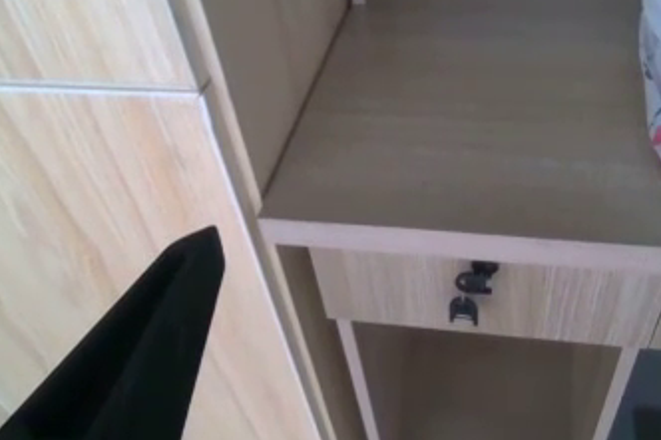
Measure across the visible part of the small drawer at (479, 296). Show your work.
Physical size ≈ 25.6 cm
Opposite edges: (318, 283), (657, 312)
Size in pixels = sqrt((657 - 318)^2 + (312 - 283)^2) = 340 px
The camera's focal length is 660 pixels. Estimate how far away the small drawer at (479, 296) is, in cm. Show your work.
Distance = focal length * physical size / size in pixels = 660 * 25.6 / 340 = 49.7 cm
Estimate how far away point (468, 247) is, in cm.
43.5
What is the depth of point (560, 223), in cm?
43.7
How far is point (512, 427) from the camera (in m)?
0.90
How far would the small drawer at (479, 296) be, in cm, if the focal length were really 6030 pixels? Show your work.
Distance = focal length * physical size / size in pixels = 6030 * 25.6 / 340 = 454.0 cm
